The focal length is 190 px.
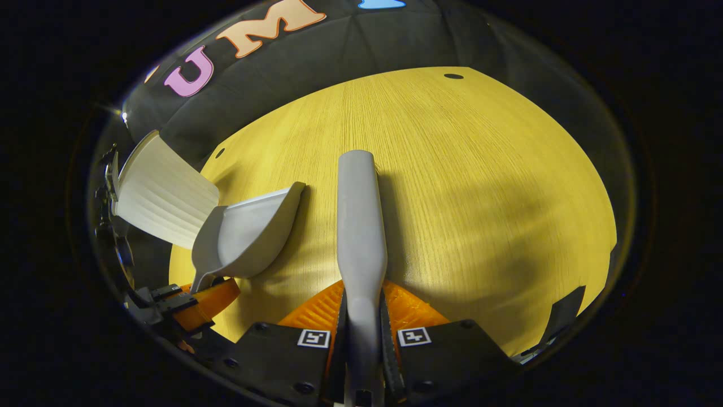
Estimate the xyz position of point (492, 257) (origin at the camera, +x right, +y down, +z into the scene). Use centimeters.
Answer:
(11.9, 3.6, 12.9)

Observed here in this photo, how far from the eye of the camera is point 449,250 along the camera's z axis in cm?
14.6

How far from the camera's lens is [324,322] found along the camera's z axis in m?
0.09

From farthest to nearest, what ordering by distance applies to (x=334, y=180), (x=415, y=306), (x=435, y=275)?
1. (x=334, y=180)
2. (x=435, y=275)
3. (x=415, y=306)

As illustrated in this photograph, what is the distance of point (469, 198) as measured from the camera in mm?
157

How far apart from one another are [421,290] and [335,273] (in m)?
0.08

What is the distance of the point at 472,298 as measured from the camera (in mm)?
121

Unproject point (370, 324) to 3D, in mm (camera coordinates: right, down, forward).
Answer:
(8, 68, 94)

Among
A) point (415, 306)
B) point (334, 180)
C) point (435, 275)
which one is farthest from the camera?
point (334, 180)

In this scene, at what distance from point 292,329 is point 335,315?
0.03 m

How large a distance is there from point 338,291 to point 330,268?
5.4 centimetres

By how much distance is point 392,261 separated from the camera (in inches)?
6.18

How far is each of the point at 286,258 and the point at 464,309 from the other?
18.8cm

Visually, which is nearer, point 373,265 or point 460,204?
point 373,265

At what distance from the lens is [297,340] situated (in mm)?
65

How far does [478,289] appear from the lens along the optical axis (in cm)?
12.3

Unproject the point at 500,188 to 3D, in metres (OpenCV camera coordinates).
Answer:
(0.149, -0.039, 0.149)

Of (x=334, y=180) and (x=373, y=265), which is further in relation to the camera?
(x=334, y=180)

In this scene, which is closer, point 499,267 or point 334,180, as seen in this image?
point 499,267

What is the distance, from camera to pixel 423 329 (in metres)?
0.07

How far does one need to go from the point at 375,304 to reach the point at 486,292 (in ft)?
0.33

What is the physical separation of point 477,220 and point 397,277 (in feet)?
0.31

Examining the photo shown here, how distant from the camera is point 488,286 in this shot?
0.12 meters
